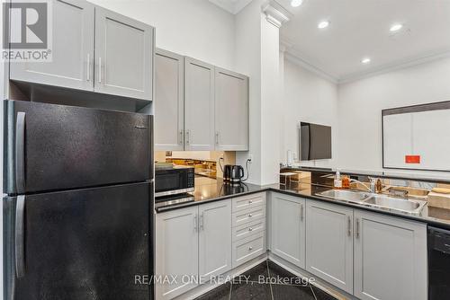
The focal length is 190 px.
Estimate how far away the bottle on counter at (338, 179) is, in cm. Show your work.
Edge pixels: (338, 170), (338, 188)
Actual size ≈ 21.0 cm
Size in the image = 188 - 170 = 18 px
Distance = focal length · actual size / size in the image = 190 · 21.0 / 18 = 221.7 cm
